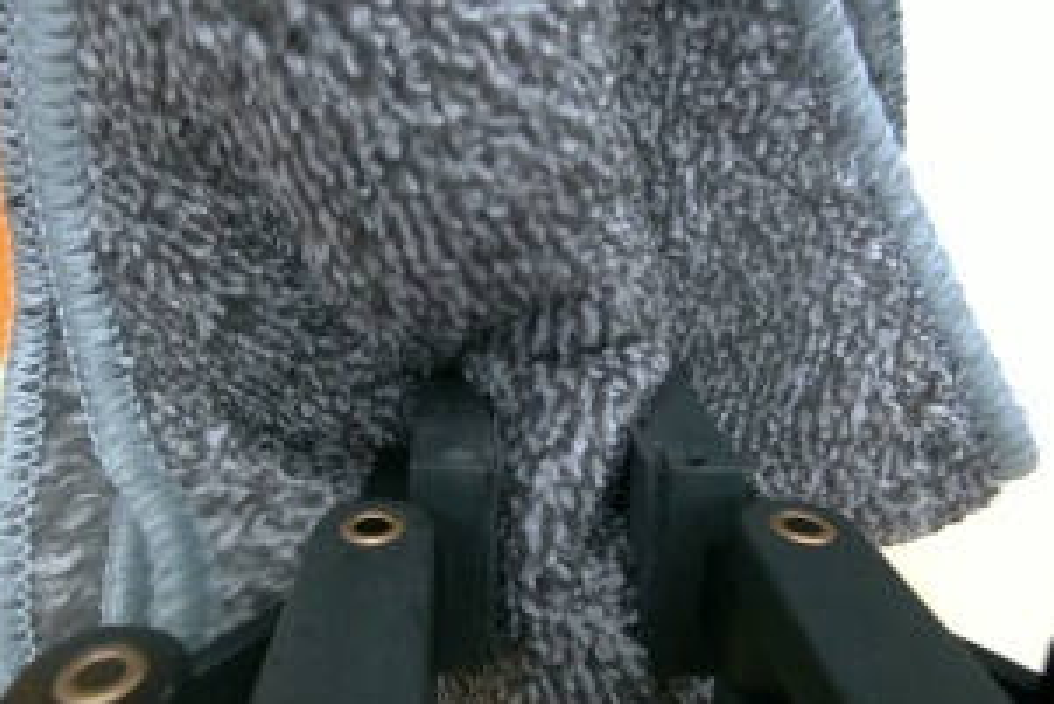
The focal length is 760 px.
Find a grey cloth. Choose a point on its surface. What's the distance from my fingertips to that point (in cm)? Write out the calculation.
Where the fingertips would meet: at (534, 415), depth ≈ 11.2 cm
Grey cloth: at (267, 197), depth ≈ 8.4 cm
Forward = object depth − fingertip depth = 8.4 − 11.2 = -2.8 cm
Right of the fingertips ≈ -3.2 cm
Down from the fingertips ≈ -2.6 cm
Distance = √(forward² + right² + down²) = √((-2.8)² + (-3.2)² + (-2.6)²) = 5.0 cm
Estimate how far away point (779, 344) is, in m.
0.103
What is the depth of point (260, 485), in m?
0.093
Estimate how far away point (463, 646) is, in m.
0.078
